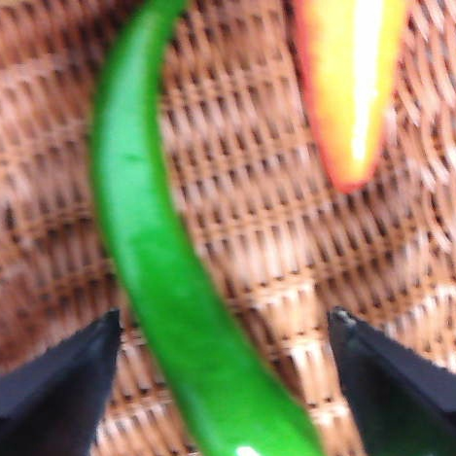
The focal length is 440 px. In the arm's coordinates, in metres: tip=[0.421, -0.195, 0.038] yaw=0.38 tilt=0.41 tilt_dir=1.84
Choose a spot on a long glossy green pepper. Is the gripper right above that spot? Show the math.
Long glossy green pepper: at (163, 291)
Going straight down, the gripper lands at: (225, 323)
Error right in the picture: about -0.017 m
Error up in the picture: about 0.011 m
Picture right, in the arm's axes = (cos(yaw), sin(yaw)) = (cos(0.38), sin(0.38)) = (0.929, 0.371)
Picture up, in the arm's axes = (-sin(yaw), cos(yaw)) = (-0.371, 0.929)
Move = error right * picture right + error up * picture up = -0.017 * (0.929, 0.371) + 0.011 * (-0.371, 0.929) = (-0.020, 0.004) m
Target = tip + move = (0.421, -0.195) + (-0.020, 0.004) = (0.401, -0.191) m
Length of the move = sqrt((-0.020)^2 + 0.004^2) = 0.02040 m
Lined up (within 0.02 m)? 0.02040 >= 0.02, so no
